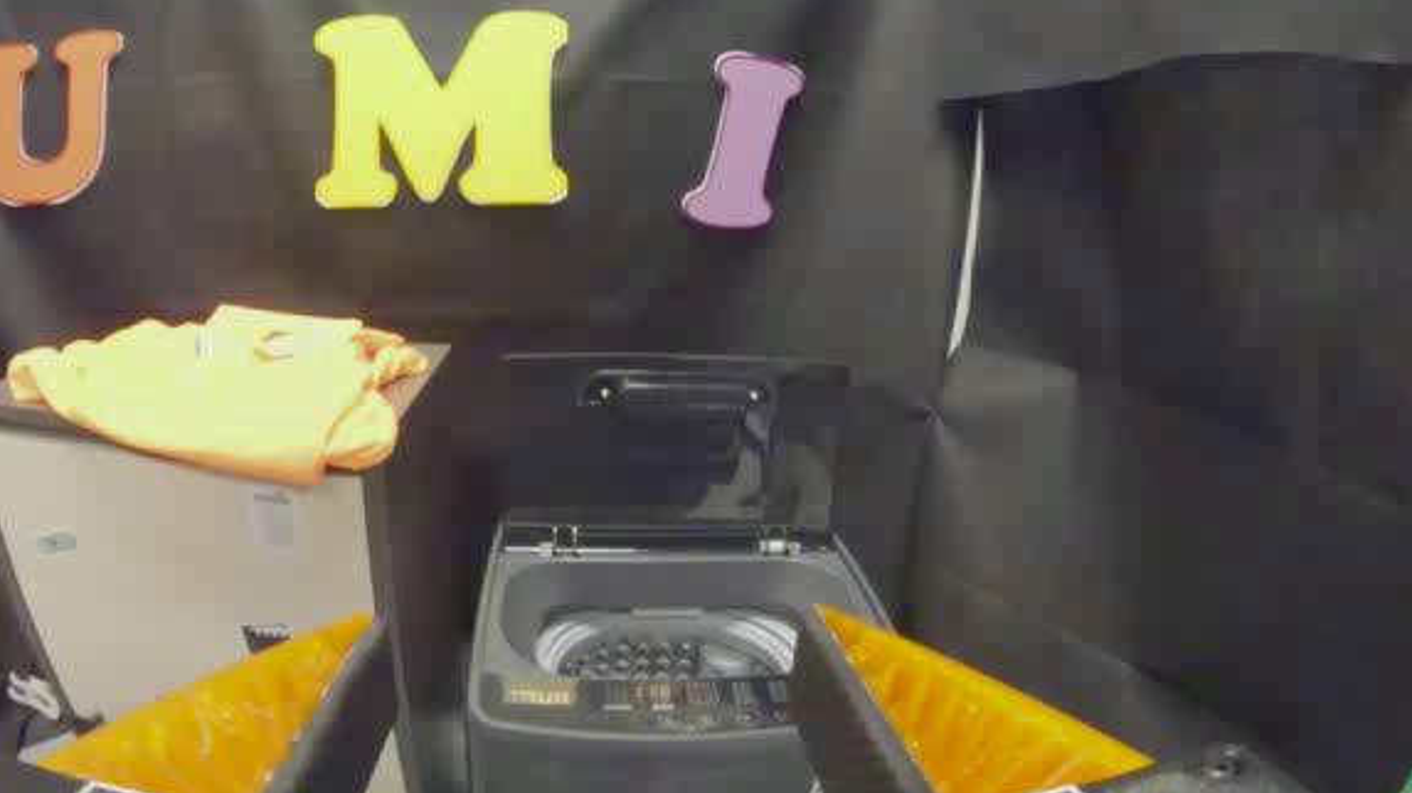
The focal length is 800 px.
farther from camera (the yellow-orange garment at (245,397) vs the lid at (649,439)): The lid
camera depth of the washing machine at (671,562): 83.1 cm
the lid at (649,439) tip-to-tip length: 36.0 cm
